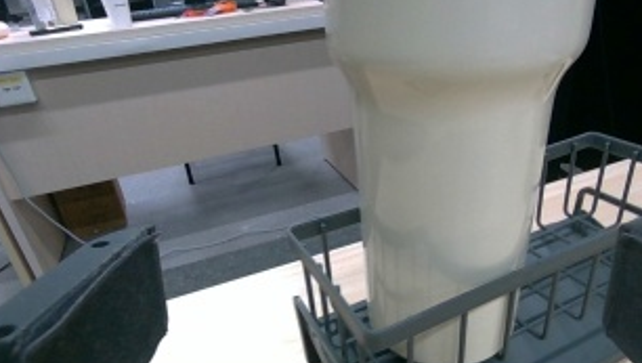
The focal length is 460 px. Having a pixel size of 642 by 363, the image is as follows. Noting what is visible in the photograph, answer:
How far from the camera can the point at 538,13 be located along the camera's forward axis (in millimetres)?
136

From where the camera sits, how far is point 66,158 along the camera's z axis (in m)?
1.352

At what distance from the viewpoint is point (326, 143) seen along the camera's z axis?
2.160 m

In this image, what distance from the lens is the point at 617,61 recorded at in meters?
1.079

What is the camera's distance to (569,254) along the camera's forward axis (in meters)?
0.198

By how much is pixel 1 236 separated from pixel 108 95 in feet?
1.704

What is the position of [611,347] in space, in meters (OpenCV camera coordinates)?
(0.171, 0.097, 0.252)

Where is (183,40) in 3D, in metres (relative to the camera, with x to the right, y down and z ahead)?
(-0.376, -0.386, 1.300)

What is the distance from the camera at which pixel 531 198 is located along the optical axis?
187 mm

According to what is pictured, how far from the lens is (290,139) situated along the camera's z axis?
1.586m

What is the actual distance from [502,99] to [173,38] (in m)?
1.273

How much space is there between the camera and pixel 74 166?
53.90 inches

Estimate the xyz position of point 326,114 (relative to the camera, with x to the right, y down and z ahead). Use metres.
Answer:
(0.021, -0.231, 1.593)

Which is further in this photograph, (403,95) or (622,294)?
(403,95)

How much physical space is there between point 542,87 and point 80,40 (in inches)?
52.45

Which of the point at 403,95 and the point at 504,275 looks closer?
the point at 403,95

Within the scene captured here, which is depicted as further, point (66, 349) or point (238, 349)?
point (238, 349)

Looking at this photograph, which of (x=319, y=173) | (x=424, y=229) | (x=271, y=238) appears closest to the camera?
(x=424, y=229)

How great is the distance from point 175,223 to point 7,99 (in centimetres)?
71.4

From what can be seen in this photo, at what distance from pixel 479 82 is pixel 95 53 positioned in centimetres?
129.9

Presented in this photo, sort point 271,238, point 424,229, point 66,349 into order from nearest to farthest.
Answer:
point 66,349 → point 424,229 → point 271,238

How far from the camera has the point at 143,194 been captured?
2.062 m

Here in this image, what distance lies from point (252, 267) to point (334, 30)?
4.492 feet
